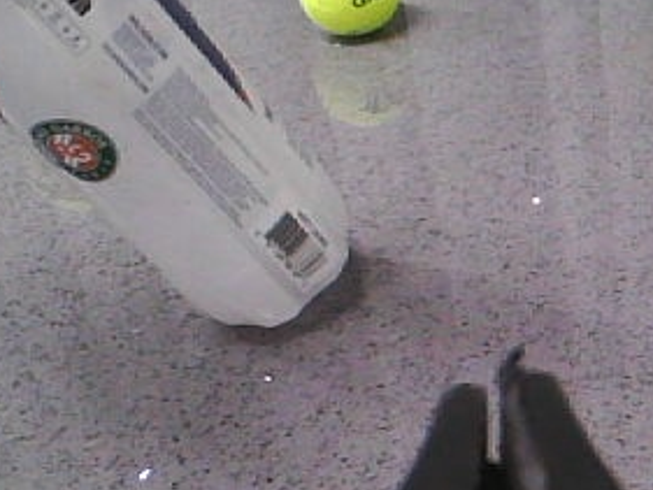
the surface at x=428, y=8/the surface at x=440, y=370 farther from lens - the surface at x=428, y=8
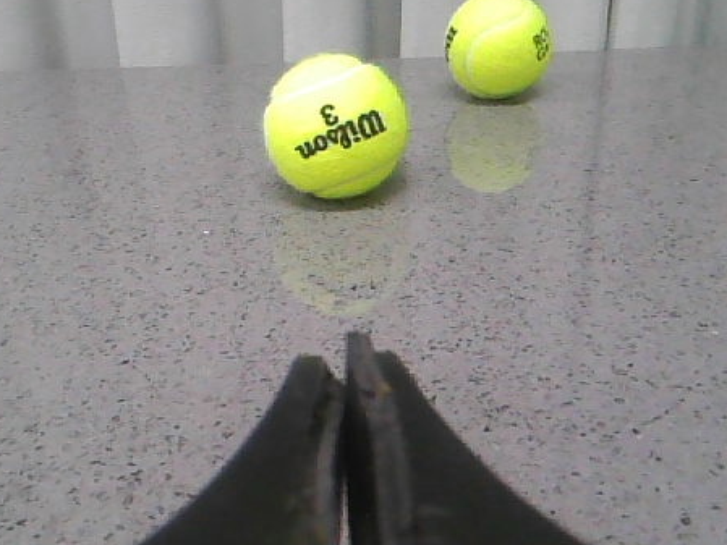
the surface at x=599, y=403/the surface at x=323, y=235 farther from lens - the surface at x=323, y=235
